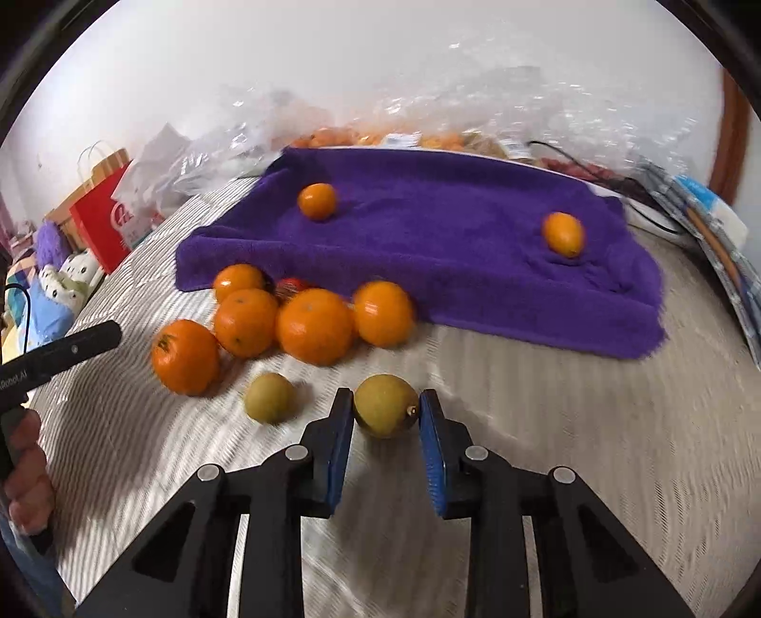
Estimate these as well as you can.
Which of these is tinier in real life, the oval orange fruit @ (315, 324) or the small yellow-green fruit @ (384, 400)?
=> small yellow-green fruit
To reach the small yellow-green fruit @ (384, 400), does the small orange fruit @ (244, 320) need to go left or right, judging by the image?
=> right
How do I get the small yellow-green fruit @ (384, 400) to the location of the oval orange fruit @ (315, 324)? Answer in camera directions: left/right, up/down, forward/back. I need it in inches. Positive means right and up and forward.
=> [-1.3, +1.1, +1.3]
